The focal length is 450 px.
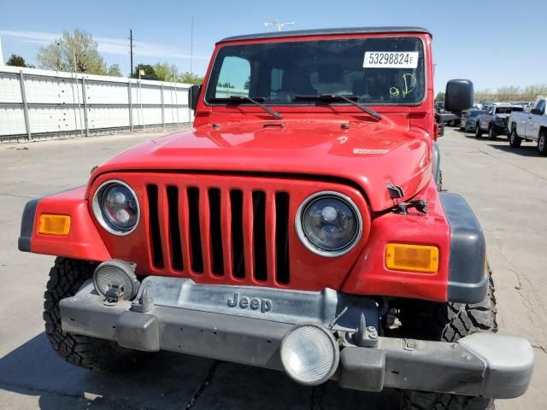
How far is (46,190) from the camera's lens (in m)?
7.93

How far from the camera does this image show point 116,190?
7.08ft

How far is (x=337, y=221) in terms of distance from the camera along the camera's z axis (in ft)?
6.14

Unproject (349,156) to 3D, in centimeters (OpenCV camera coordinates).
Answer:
(34, -22, 204)

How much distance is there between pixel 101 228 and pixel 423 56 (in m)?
2.40

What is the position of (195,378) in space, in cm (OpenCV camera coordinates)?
(-48, 108, 279)

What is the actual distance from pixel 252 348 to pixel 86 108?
63.8 feet

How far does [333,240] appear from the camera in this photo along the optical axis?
1.89 meters

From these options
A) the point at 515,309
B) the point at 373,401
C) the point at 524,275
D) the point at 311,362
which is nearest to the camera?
the point at 311,362

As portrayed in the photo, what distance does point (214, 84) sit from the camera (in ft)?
11.6

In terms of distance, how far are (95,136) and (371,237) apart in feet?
64.4

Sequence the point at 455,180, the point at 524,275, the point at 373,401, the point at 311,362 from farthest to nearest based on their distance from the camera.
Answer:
the point at 455,180, the point at 524,275, the point at 373,401, the point at 311,362

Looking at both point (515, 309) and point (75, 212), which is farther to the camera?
point (515, 309)

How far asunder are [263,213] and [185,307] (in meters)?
0.54

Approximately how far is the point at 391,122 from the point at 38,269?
3654 millimetres

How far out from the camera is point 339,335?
1.79 m

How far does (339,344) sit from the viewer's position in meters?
1.75

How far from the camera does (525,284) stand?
4242 millimetres

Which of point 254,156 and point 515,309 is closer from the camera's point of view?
point 254,156

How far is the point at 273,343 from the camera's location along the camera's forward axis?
1782 millimetres

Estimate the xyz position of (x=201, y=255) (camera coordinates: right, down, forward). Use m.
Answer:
(-0.33, 0.24, 2.09)

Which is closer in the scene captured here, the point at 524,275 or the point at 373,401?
the point at 373,401

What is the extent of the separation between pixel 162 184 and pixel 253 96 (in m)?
1.52
